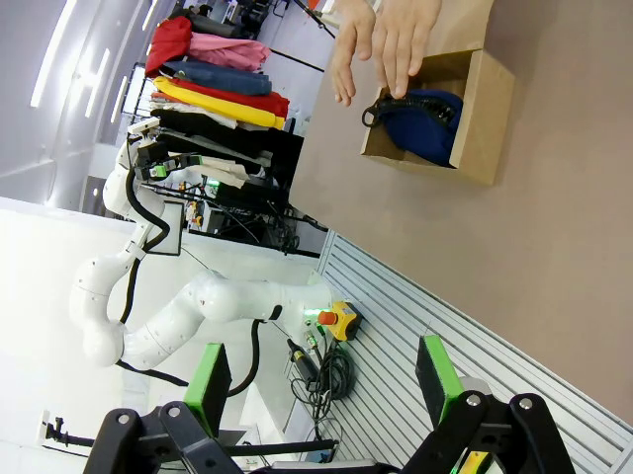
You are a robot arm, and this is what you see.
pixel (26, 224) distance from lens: 138.0 cm.
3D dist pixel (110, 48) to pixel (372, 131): 538.4 cm.
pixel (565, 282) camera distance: 35.4 cm.
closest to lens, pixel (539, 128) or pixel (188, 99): Pixel (539, 128).
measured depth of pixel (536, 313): 38.4 cm.
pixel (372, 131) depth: 62.8 cm.
